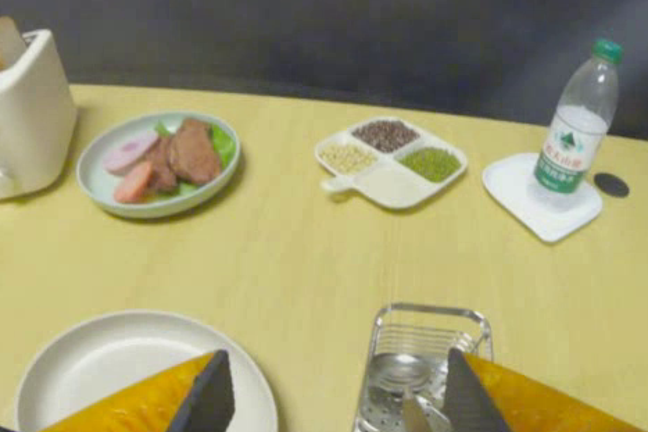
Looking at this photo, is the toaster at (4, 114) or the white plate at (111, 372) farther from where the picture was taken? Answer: the toaster
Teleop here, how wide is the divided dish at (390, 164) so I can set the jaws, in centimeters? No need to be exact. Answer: 17 centimeters
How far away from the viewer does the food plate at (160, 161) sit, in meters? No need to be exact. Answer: 0.51 meters
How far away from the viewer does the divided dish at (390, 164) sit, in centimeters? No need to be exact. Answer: 55 centimeters
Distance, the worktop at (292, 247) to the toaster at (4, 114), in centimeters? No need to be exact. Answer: 38 centimeters
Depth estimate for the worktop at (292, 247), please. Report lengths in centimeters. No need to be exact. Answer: 45 centimeters
